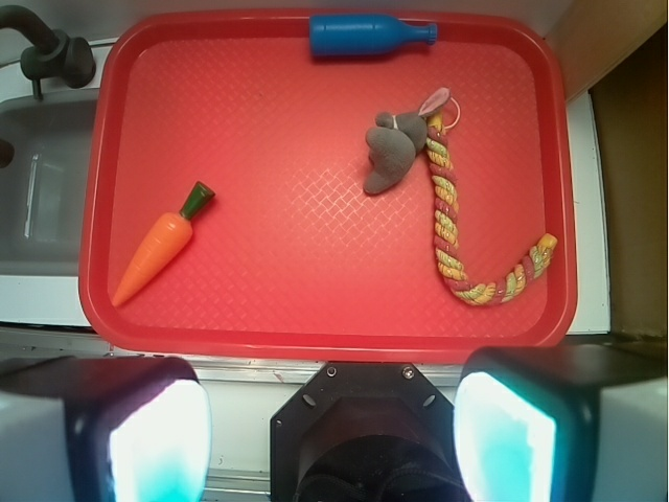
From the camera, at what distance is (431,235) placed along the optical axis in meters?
0.334

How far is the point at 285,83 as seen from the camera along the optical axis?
0.349m

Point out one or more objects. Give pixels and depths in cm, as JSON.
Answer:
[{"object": "carrot", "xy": [158, 251], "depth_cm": 31.7}, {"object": "red tray", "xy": [314, 325], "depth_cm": 32.8}]

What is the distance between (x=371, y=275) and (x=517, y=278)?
13.6cm

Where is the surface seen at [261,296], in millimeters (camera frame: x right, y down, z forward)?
(-53, 39, 329)

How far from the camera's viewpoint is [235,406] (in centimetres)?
32.8

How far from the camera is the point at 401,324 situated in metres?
0.328

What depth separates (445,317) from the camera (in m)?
0.328

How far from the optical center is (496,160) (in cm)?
33.9

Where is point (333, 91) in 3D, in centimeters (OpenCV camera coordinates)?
(1.7, -16.8, 34.7)

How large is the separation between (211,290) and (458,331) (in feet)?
0.784

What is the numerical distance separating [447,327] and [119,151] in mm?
372

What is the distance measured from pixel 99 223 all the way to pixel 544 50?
47.9cm

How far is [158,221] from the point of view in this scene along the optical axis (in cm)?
32.1

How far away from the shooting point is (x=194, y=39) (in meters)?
0.356
